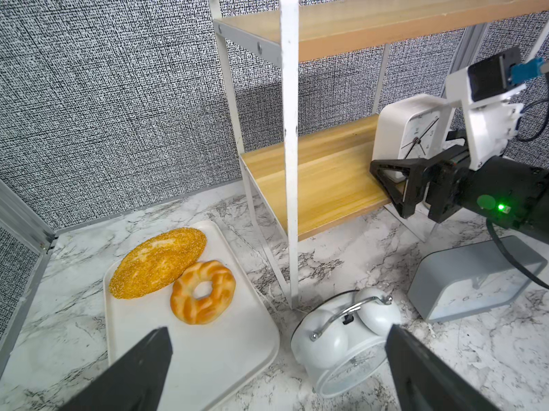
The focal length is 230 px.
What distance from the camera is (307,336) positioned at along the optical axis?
0.218m

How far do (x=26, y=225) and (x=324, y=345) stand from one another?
660 millimetres

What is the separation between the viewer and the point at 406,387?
0.081 meters

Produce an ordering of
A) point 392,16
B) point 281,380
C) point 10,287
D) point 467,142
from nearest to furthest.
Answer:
point 392,16 → point 467,142 → point 281,380 → point 10,287

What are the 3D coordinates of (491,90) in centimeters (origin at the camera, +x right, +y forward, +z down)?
(19.8, 21.1, -9.9)

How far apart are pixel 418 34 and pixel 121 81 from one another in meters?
0.515

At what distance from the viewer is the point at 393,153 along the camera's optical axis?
0.932 ft

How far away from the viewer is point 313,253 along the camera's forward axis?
425mm

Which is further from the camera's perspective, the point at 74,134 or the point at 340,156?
the point at 74,134

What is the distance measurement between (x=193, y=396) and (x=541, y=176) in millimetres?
427

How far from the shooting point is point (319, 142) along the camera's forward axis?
0.398 m

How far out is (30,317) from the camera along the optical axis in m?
0.375

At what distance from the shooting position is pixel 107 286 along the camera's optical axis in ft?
1.317

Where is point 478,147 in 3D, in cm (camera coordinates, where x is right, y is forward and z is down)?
(20.1, 22.7, -5.3)

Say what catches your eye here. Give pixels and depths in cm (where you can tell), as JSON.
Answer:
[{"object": "white rectangular tray", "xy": [223, 356], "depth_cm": 31.7}, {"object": "oval seeded loaf", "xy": [157, 263], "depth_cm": 37.8}, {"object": "shelf", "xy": [316, 177], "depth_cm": 33.0}, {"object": "twisted ring-shaped bread", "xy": [202, 291]}]

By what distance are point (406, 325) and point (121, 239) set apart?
546mm

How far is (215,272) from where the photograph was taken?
1.260ft

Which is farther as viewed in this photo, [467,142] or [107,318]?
[107,318]
